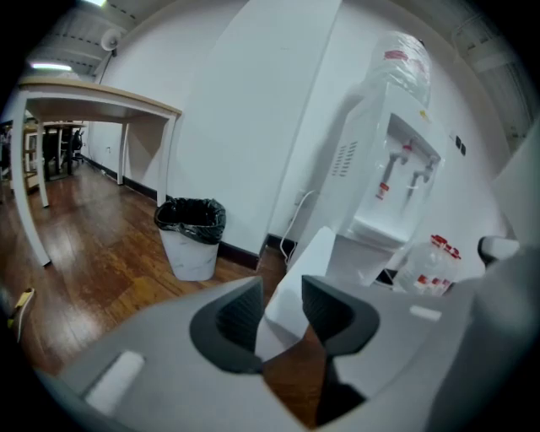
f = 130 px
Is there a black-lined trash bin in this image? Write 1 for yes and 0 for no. 1
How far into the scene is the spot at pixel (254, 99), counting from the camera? 36.0 centimetres.
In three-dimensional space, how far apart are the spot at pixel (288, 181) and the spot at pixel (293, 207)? 14.8 centimetres.
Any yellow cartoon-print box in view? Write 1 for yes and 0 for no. 0
